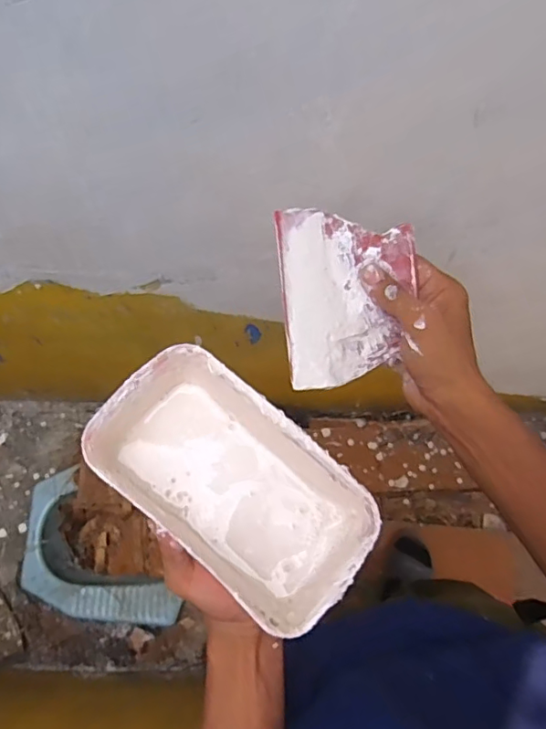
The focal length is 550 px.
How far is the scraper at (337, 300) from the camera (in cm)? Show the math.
Edges: (313, 209), (313, 390)
Actual size ≈ 12.9 cm
Apparent size = 390 - 209 = 181 px
Depth = focal length × actual size / apparent size = 550 × 12.9 / 181 = 39.2 cm
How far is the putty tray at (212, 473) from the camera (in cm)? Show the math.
Edges: (120, 385), (346, 591)
Actual size ≈ 21.1 cm
Apparent size = √((346 - 120)² + (591 - 385)²) = 306 px
Depth = focal length × actual size / apparent size = 550 × 21.1 / 306 = 37.9 cm
